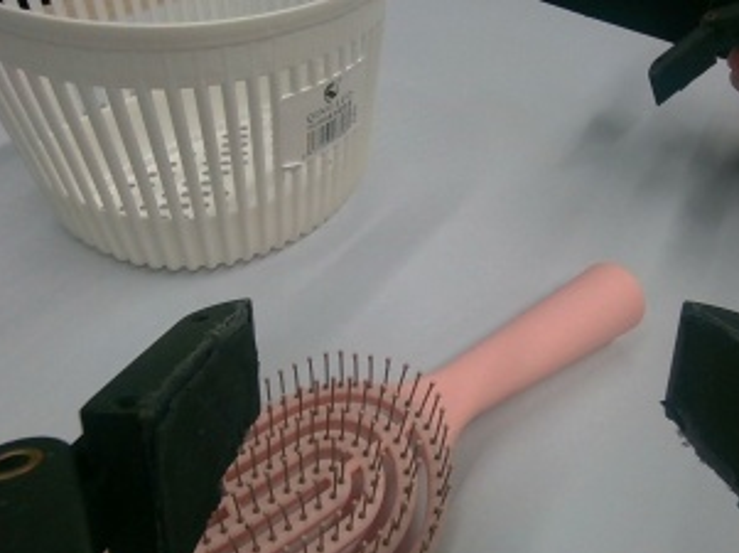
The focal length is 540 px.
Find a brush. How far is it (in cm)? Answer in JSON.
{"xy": [332, 509], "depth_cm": 15.3}
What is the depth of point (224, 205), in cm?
19.5
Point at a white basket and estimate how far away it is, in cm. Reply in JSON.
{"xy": [185, 106], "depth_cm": 17.6}
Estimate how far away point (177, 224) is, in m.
0.196
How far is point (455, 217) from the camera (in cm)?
27.2
